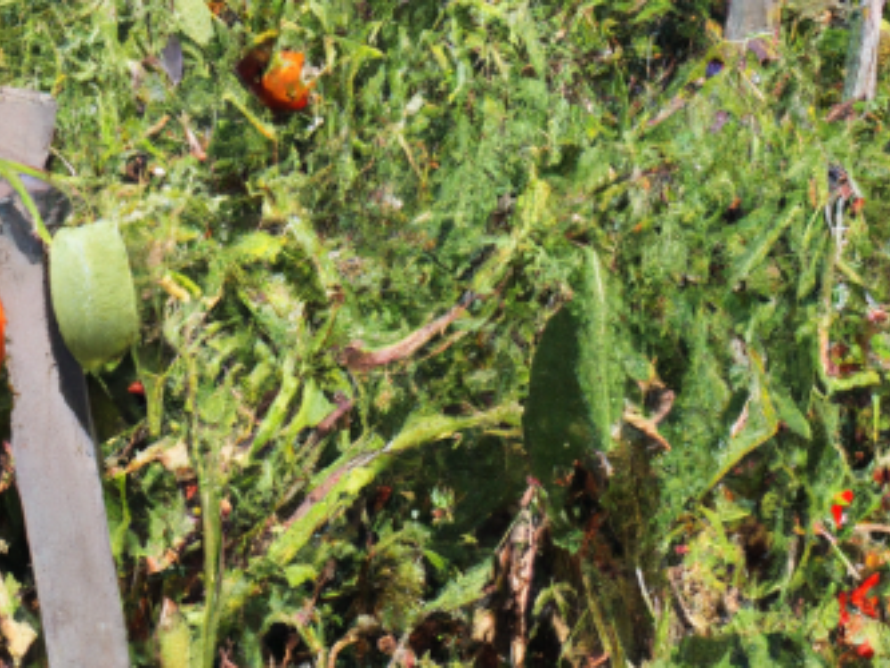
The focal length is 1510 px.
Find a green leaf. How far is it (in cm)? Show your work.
Pixel: (575, 375)
Endpoints: (551, 476), (597, 255)
Apparent size = sqrt((597 - 551)^2 + (476 - 255)^2) = 226 px
Physical size ≈ 13.0 cm
Depth = focal length * physical size / apparent size = 1510 * 13.0 / 226 = 86.9 cm
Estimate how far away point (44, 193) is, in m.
0.80
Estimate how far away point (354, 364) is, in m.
0.97
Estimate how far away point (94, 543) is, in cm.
81.2
